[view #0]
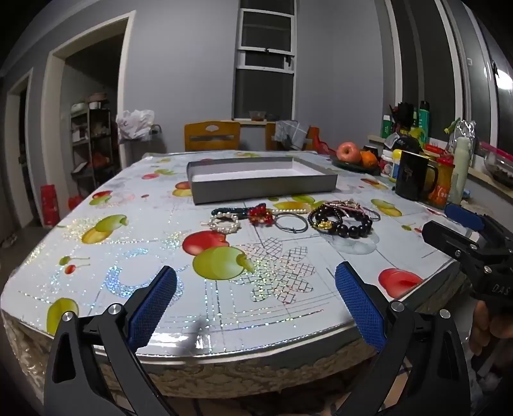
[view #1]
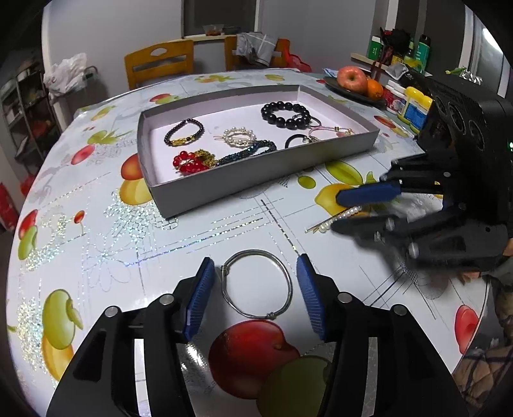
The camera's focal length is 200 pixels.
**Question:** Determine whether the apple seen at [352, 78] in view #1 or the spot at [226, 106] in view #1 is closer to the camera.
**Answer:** Should be the spot at [226, 106] in view #1.

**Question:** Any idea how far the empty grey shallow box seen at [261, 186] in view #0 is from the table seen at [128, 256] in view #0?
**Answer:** Approximately 23.6 cm.

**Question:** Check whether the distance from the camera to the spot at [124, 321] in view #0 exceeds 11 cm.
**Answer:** no

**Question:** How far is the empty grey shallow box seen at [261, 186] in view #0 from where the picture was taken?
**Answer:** It's 33.7 cm away.

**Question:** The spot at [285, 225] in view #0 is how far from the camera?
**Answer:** Roughly 26.1 cm from the viewpoint.

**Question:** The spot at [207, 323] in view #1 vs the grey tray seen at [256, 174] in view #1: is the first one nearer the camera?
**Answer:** yes

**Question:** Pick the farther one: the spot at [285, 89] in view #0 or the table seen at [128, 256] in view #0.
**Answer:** That would be the spot at [285, 89] in view #0.

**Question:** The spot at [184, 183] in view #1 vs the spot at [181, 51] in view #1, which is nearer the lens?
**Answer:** The spot at [184, 183] in view #1 is closer.

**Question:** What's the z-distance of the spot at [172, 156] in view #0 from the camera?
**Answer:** 73.9 cm from the camera.

